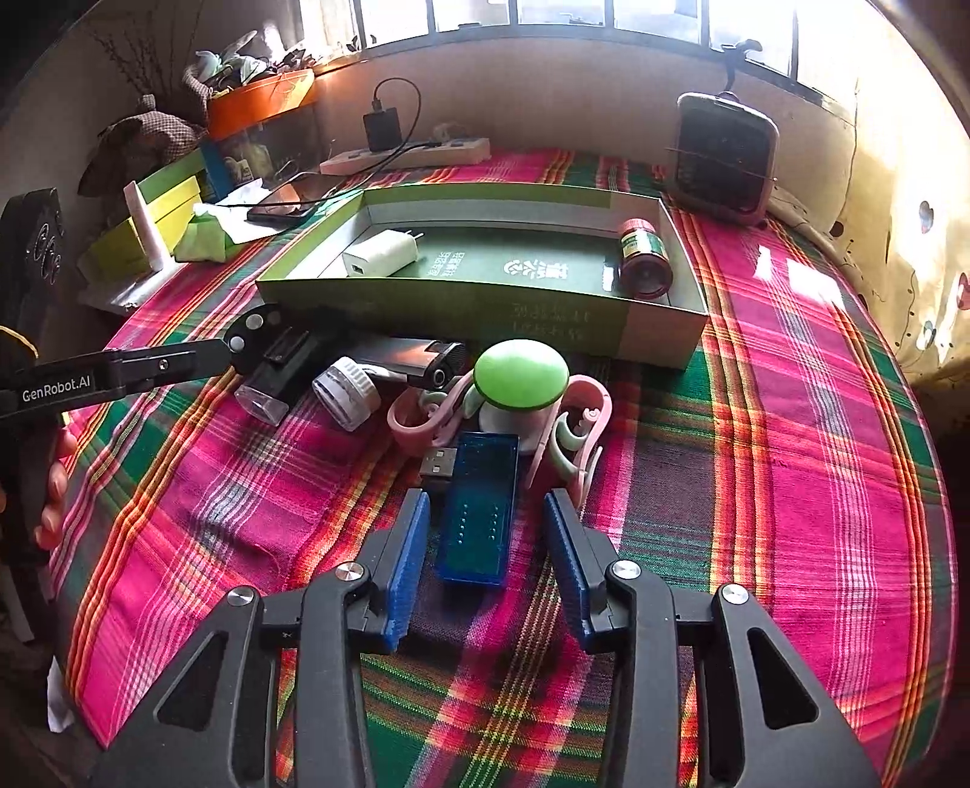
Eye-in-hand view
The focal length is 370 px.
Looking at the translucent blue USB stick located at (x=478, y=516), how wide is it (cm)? Something like 2.2 centimeters.
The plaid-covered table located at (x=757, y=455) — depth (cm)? The camera is 13.3 centimeters from the plaid-covered table located at (x=757, y=455).
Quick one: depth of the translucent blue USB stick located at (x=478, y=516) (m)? Maybe 0.116 meters.
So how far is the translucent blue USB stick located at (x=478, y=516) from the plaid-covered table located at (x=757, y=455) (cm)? Approximately 12.6 centimeters.
